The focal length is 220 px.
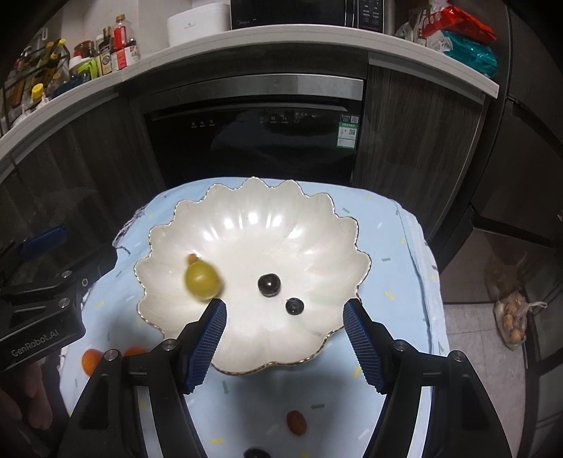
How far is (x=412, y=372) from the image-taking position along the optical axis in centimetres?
5.6

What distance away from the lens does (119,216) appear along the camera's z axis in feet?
1.61

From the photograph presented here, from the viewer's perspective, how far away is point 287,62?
0.33 m

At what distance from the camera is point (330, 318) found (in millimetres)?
213

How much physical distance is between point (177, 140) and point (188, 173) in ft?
0.39

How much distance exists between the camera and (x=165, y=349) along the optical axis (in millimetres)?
67

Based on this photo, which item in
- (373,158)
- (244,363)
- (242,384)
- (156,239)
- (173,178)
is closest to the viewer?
(244,363)

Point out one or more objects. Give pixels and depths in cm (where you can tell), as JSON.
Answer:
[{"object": "blurred yellow-green round fruit", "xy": [203, 281], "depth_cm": 23.3}, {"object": "bag", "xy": [514, 317]}, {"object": "dark round fruit", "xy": [269, 284], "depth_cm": 25.4}, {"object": "reddish date", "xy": [296, 422], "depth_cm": 16.0}, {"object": "blueberry", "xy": [295, 305], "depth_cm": 24.4}, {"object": "white shell-shaped plate", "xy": [253, 226], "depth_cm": 33.7}]

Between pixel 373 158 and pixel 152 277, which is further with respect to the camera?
pixel 373 158

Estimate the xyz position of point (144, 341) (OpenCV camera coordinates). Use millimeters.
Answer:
(-187, 128, 221)

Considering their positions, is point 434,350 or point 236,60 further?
point 236,60

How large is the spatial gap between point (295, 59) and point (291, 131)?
17.5 cm

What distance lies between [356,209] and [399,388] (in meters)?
0.35

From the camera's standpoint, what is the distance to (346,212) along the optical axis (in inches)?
14.60

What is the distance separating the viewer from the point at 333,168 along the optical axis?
1.697 ft

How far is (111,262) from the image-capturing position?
0.11 metres

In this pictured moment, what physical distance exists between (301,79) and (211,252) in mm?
384

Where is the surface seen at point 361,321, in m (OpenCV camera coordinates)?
(0.034, 0.035, 0.089)
